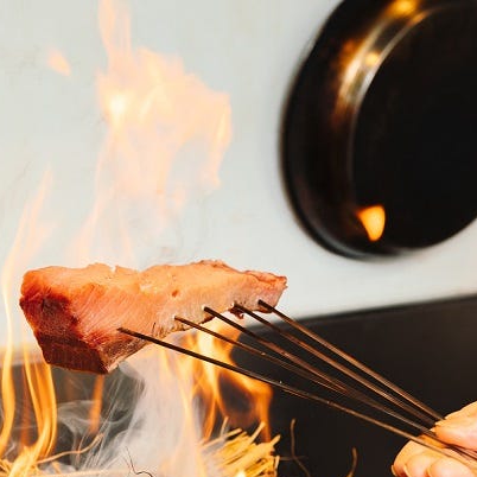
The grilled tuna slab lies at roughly 36.7in from the camera.
